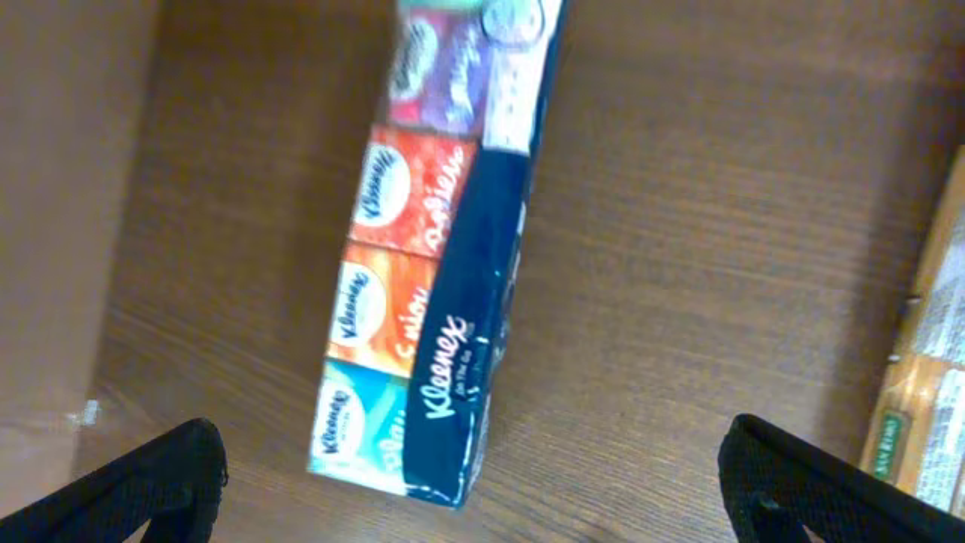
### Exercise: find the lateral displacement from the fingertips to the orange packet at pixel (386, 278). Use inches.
left 1.6 in

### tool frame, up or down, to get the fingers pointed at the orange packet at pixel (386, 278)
down

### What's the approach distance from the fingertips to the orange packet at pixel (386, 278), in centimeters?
12.0 cm

